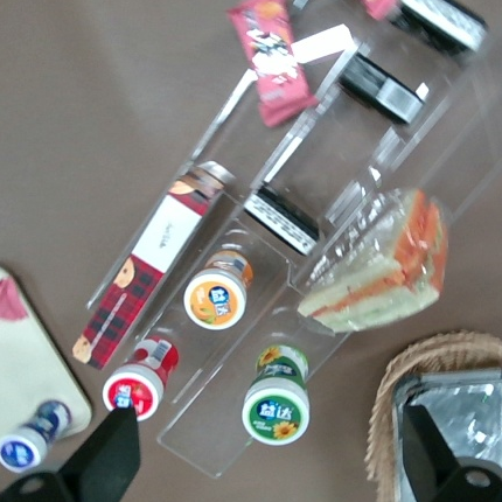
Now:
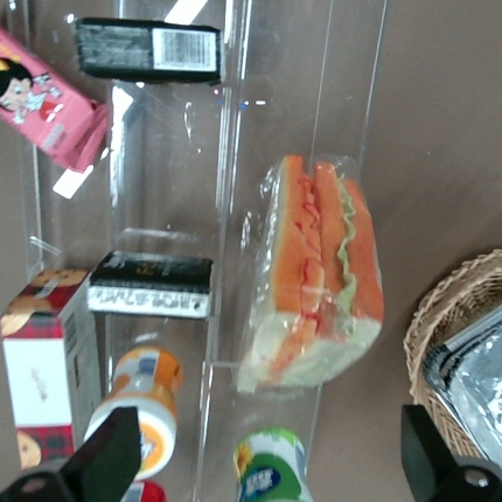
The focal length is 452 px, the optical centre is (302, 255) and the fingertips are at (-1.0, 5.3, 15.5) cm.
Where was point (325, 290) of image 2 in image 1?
[420, 263]
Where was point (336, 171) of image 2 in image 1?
[440, 214]
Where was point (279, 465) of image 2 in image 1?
[296, 369]
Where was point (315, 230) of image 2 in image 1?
[420, 235]
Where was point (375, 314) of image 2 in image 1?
[439, 290]
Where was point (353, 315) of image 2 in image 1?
[428, 284]
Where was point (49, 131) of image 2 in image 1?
[272, 90]
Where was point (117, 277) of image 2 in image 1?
[271, 199]
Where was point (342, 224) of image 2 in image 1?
[433, 241]
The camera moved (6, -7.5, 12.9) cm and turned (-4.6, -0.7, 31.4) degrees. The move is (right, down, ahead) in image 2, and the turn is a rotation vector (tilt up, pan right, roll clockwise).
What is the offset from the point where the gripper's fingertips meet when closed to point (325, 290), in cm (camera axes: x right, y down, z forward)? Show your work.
Match in image 1: (420, 263)
Lens distortion: small
Without the rotation = (420, 263) rotated by (4.6, 0.7, -31.4) degrees = (404, 164)
Parallax in y = 164 − 290 = -126 px
Pixels from centre = 164 − 255 = -91 px
Depth = (focal length × move down − pixels from centre × move ahead) / parallax = (452 × (-7.5) − (-91) × 12.9) / (-126) = (-3390 − (-1173.9)) / (-126) = -2216.1 / (-126) = 17.6 cm
Right of the camera = (x − centre x) × depth / focal length = (325 − 302) × 17.6 / 452 = 0.9 cm
Down from the camera = (y − centre y) × depth / focal length = (290 − 255) × 17.6 / 452 = 1.4 cm
Offset = (right, down, depth) − fingertips = (0.9, 1.4, 17.6) − (-1.0, 5.3, 15.5) = (1.9, -3.9, 2.1) cm
Between the fingers? no
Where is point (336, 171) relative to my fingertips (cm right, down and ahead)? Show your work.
Match in image 1: (440, 214)
Lens distortion: small
Without the rotation = (440, 214) rotated by (4.6, 0.7, -31.4) degrees = (396, 110)
Parallax in y = 110 − 171 = -61 px
Pixels from centre = 110 − 255 = -145 px
Depth = (focal length × move down − pixels from centre × move ahead) / parallax = (452 × (-7.5) − (-145) × 12.9) / (-61) = (-3390 − (-1870.5)) / (-61) = -1519.5 / (-61) = 24.9 cm
Right of the camera = (x − centre x) × depth / focal length = (336 − 302) × 24.9 / 452 = 1.9 cm
Down from the camera = (y − centre y) × depth / focal length = (171 − 255) × 24.9 / 452 = -4.6 cm
Offset = (right, down, depth) − fingertips = (1.9, -4.6, 24.9) − (-1.0, 5.3, 15.5) = (2.9, -9.9, 9.4) cm
Between the fingers? no
